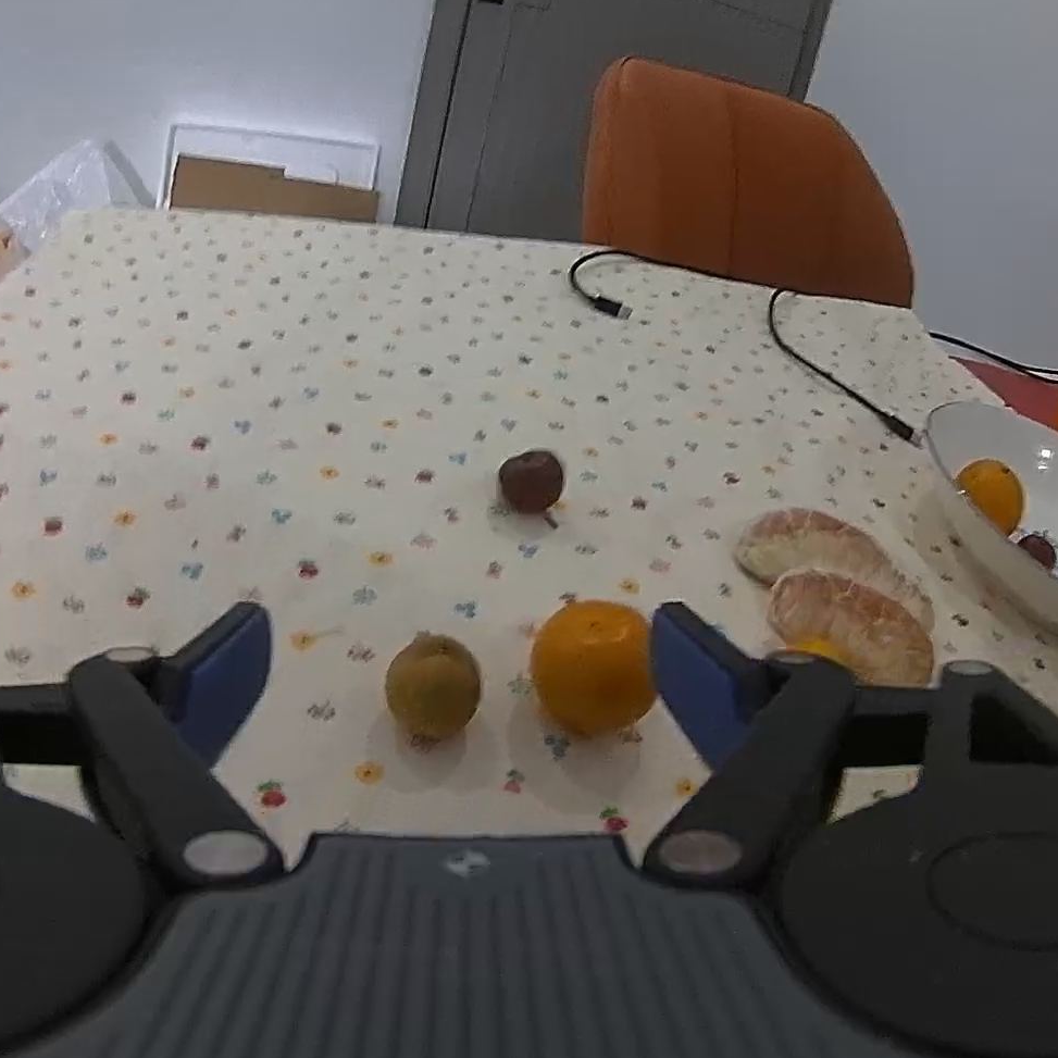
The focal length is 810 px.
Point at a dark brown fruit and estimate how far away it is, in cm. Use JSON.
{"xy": [530, 481], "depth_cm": 29.7}
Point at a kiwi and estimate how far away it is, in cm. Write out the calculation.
Position in the image: (433, 677)
Opposite edges: (399, 722), (469, 652)
Size in pixels = √((469 − 399)² + (722 − 652)²) = 99 px
True size ≈ 2.6 cm
Depth = focal length × true size / size in pixels = 810 × 2.6 / 99 = 21.3 cm
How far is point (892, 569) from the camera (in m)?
0.288
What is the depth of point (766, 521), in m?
0.302
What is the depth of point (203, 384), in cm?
33.8
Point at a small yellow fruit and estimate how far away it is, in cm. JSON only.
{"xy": [990, 481], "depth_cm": 32.6}
